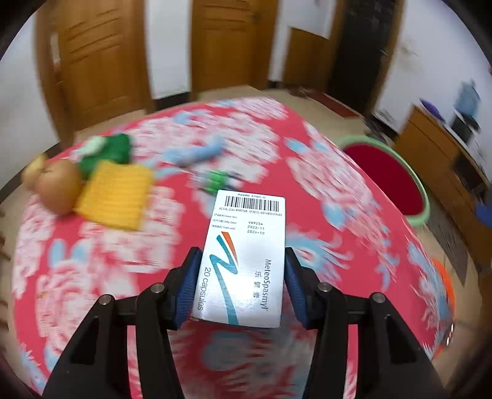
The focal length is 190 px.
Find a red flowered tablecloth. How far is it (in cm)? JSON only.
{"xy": [101, 270], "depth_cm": 13.3}
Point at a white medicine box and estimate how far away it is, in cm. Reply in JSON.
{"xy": [246, 261], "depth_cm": 10.4}
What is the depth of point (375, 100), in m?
1.651
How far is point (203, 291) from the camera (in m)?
0.094
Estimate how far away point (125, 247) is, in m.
0.152
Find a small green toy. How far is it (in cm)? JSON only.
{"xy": [218, 181], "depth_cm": 19.1}
